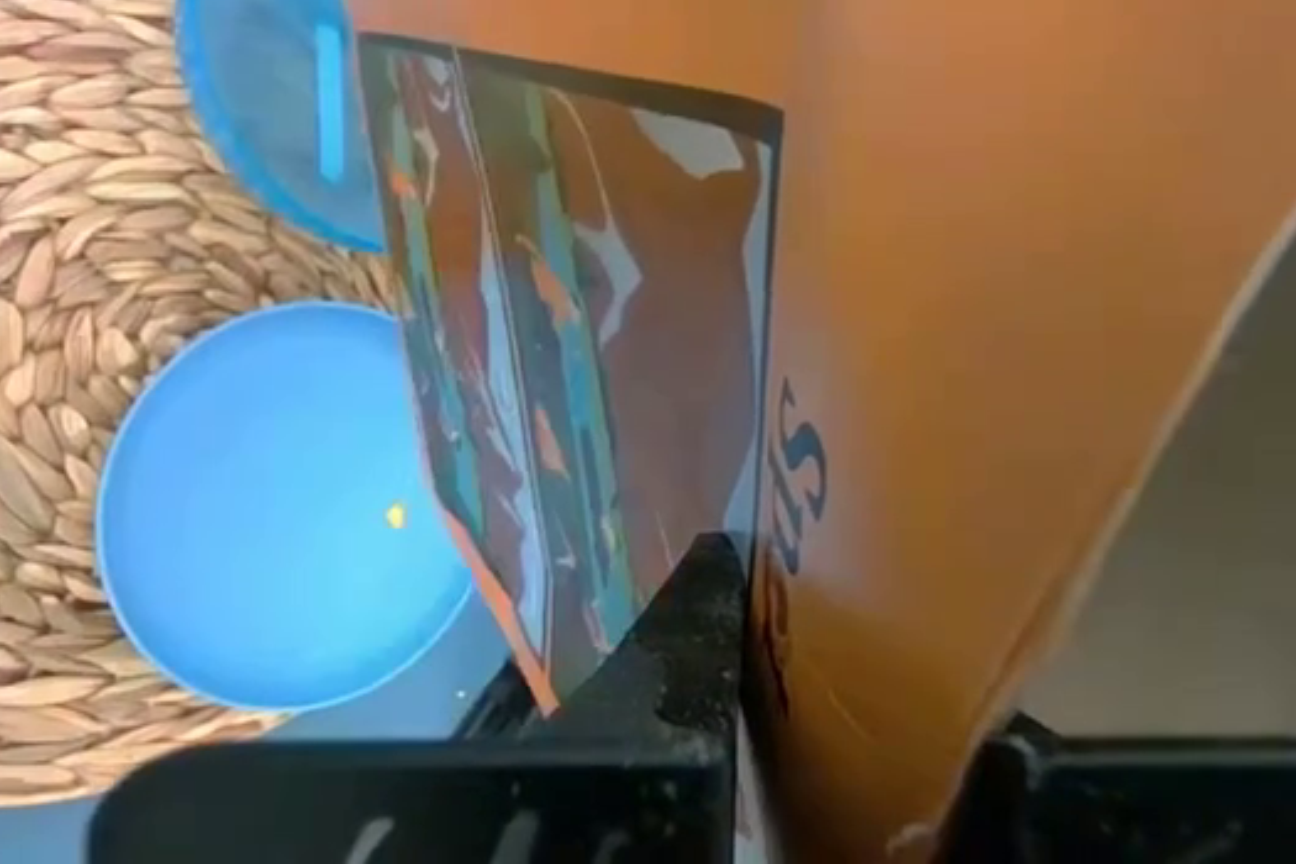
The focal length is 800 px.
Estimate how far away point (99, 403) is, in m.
0.34
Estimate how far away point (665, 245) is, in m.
0.11
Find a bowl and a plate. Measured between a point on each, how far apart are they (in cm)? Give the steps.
Bowl: pixel (262, 99), depth ≈ 36.8 cm
Plate: pixel (275, 509), depth ≈ 38.5 cm
Difference across the image ≈ 19.2 cm
Depth difference = 38.5 − 36.8 = 1.7 cm
Distance = √(difference across the image² + depth difference²) = √(19.2² + 1.7²) = 19.3 cm
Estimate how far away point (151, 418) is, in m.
0.33
